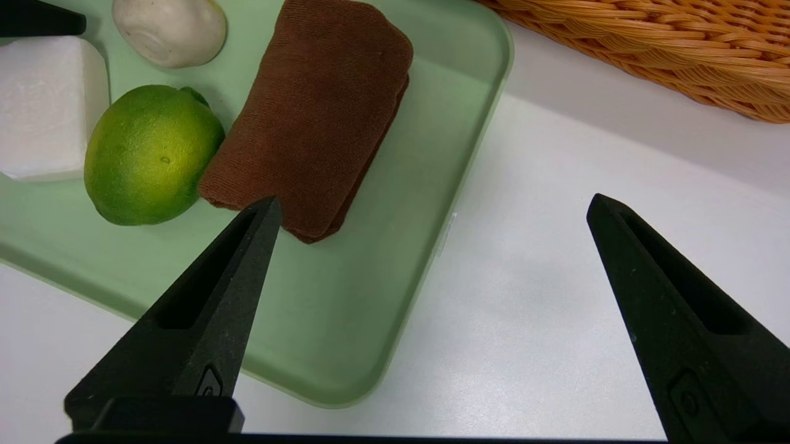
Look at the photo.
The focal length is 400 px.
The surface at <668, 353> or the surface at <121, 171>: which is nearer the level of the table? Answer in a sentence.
The one that's lower is the surface at <121, 171>.
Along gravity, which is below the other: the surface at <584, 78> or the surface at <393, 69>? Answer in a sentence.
Of the surface at <584, 78> and the surface at <393, 69>, the surface at <584, 78> is lower.
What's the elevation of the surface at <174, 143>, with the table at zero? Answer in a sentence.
Relative to the table, the height of the surface at <174, 143> is 5.8 cm.
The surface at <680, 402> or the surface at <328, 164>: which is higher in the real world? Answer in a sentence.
Of the surface at <680, 402> and the surface at <328, 164>, the surface at <680, 402> is higher.
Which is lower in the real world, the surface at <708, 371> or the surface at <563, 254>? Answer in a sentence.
The one that's lower is the surface at <563, 254>.
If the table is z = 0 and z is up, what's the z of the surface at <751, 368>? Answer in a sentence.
Measured up from the table, the surface at <751, 368> is at 18.8 cm.
